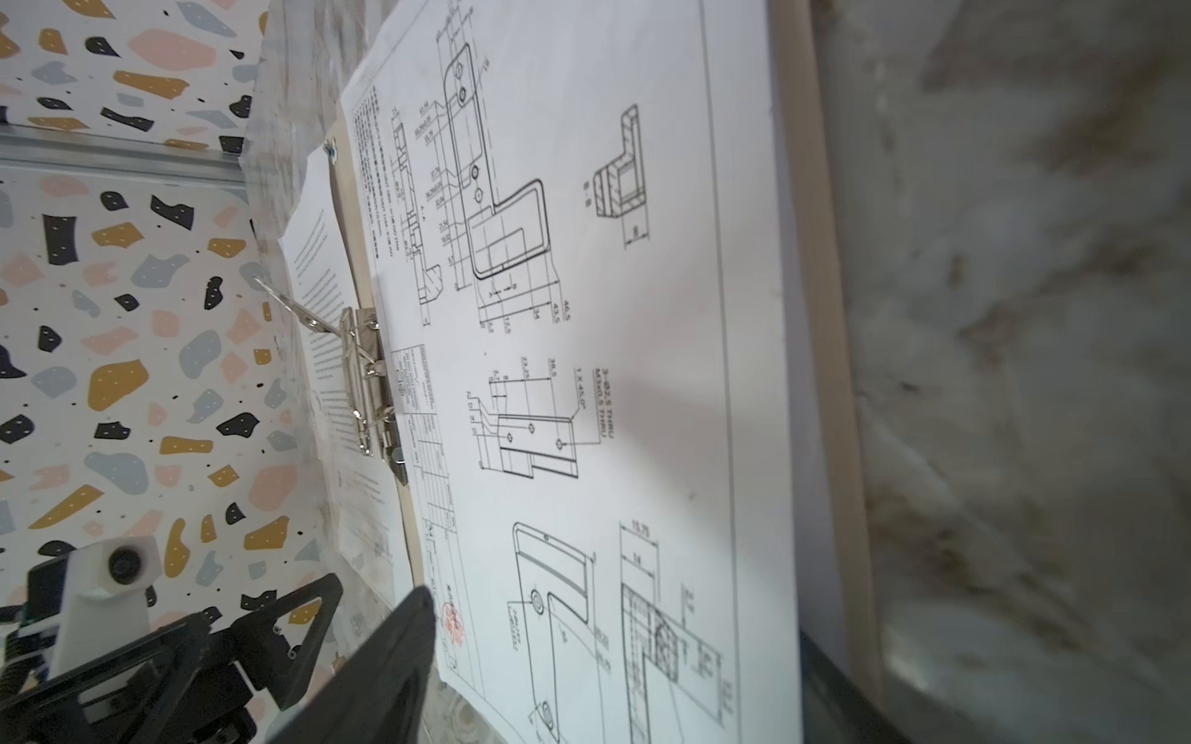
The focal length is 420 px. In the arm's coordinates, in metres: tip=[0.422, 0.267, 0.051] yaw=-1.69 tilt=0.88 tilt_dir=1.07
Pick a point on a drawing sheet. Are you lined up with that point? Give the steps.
Drawing sheet: pixel (564, 156)
Going straight down, the gripper lands at: (645, 563)
Offset right in the picture ≈ -0.031 m
Offset up in the picture ≈ 0.100 m
Picture right, in the arm's axes = (cos(yaw), sin(yaw)) = (cos(-1.69), sin(-1.69)) = (-0.119, -0.993)
Picture up, in the arm's axes = (-sin(yaw), cos(yaw)) = (0.993, -0.119)
Move = offset right × picture right + offset up × picture up = -0.031 × (-0.119, -0.993) + 0.100 × (0.993, -0.119) = (0.103, 0.019) m
Target = tip + move = (0.422, 0.267) + (0.103, 0.019) = (0.525, 0.286) m
Length of the move = √(0.103² + 0.019²) = 0.105 m
Lined up (within 0.02 m)? 0.105 ≥ 0.02, so no
